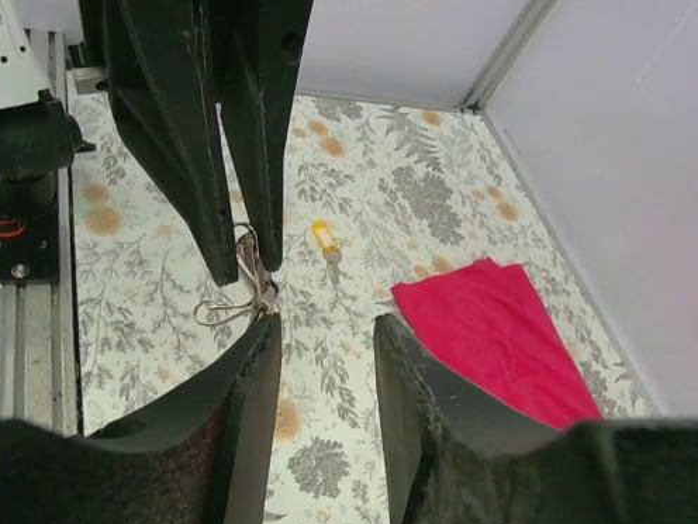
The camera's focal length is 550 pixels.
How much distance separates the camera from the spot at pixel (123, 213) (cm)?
61.3
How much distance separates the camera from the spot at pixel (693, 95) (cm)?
72.7
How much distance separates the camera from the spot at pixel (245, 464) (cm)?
9.5
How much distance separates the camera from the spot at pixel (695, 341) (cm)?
74.1
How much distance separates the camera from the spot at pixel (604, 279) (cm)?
85.9
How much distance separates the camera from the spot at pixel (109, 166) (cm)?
64.4
